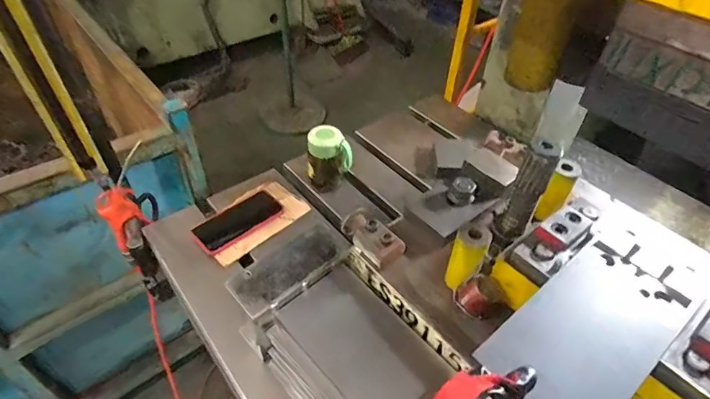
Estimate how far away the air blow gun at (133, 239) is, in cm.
82.1
